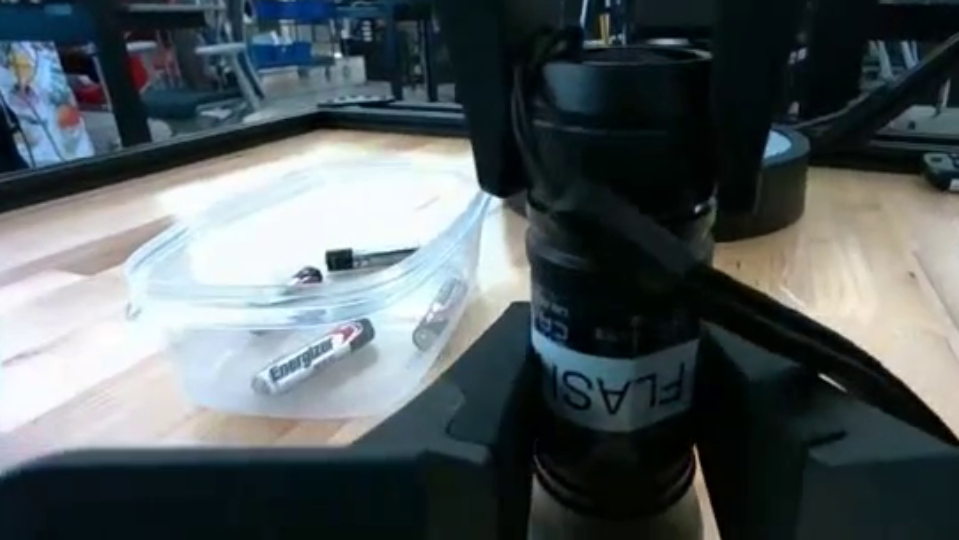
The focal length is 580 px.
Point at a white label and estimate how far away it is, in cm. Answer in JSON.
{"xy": [614, 395], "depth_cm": 7.8}
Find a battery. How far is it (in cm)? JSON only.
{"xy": [292, 369], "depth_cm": 18.1}
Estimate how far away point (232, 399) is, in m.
0.18
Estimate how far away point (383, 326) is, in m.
0.21
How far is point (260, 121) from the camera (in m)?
0.52
